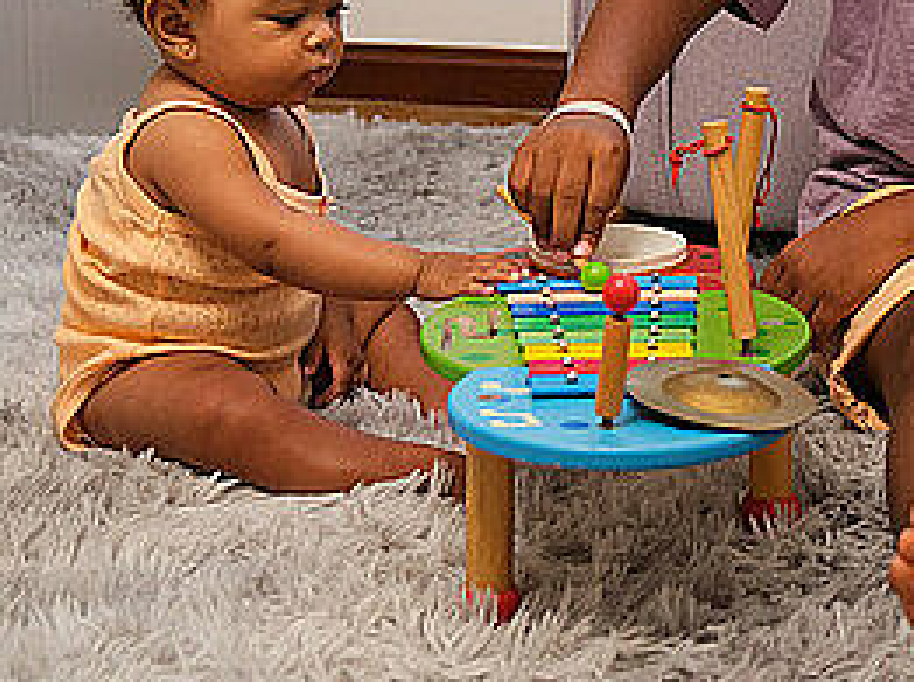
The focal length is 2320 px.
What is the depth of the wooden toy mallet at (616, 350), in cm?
99.0
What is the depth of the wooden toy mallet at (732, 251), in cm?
113.7
